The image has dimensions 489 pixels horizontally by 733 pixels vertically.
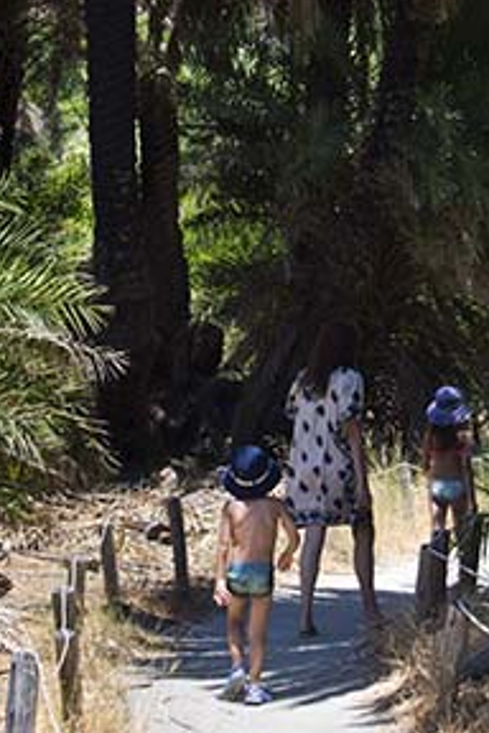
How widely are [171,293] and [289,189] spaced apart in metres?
1.49

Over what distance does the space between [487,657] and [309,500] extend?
2396 millimetres

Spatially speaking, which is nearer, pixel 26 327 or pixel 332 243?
pixel 26 327

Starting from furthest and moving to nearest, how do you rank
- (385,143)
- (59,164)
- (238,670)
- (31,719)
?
(59,164)
(385,143)
(238,670)
(31,719)

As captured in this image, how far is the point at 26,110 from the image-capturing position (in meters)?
31.6

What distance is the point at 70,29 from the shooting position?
2242cm

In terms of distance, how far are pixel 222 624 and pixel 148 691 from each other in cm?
281

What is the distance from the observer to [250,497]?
11158 mm

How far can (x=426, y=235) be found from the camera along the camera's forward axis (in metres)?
19.1

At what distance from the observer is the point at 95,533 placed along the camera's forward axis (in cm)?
1650

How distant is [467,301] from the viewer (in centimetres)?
2061

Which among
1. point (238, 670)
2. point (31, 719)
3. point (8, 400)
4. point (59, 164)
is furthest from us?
point (59, 164)

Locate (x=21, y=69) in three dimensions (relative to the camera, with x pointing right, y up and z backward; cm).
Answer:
(-215, 286, -2168)

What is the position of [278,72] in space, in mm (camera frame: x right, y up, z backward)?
(327, 2813, -21454)

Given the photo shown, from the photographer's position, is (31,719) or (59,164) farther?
(59,164)

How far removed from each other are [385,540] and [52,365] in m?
3.87

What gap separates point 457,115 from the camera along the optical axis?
18.7 metres

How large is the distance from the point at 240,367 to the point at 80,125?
58.3 ft

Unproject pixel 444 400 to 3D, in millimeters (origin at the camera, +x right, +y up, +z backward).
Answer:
(1251, -215, -14115)

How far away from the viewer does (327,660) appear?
1231cm

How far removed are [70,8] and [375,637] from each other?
427 inches

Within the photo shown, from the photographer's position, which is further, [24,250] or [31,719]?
[24,250]

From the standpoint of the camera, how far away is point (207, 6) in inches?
823
